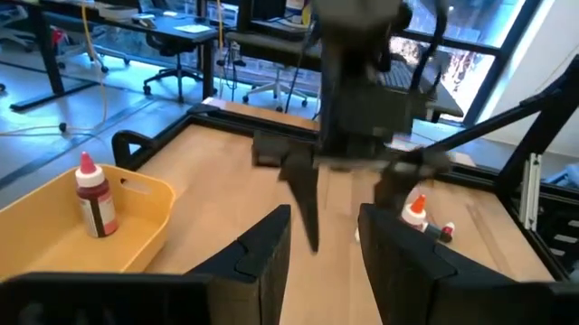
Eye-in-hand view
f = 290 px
what's the forward distance to the red-capped bottle from the fingertips along the approach axis
=> ~22 centimetres
can u tell if the red-capped bottle is left or right of gripper
=> Left
